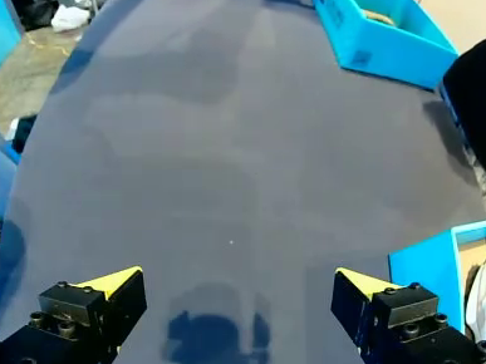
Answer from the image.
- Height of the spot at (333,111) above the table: 0.000 m
